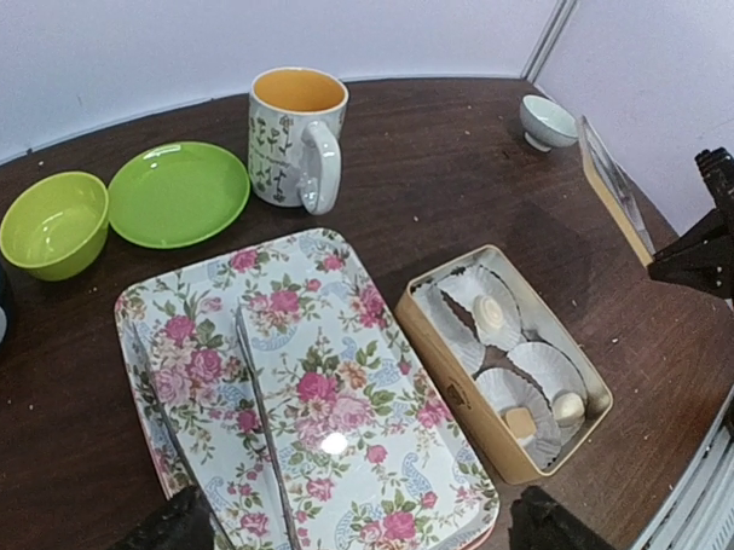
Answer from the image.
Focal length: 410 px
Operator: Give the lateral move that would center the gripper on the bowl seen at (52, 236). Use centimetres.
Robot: left by 30.2 centimeters
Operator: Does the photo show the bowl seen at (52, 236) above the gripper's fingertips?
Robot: yes
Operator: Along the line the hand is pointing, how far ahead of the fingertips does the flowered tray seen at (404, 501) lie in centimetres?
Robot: 12.8 centimeters
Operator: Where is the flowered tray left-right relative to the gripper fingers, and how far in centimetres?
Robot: right by 3.2 centimeters
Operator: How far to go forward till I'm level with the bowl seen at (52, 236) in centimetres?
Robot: 24.9 centimeters
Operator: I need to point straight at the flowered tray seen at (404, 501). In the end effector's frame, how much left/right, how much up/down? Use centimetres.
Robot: right by 3.2 centimeters, down by 16.2 centimeters
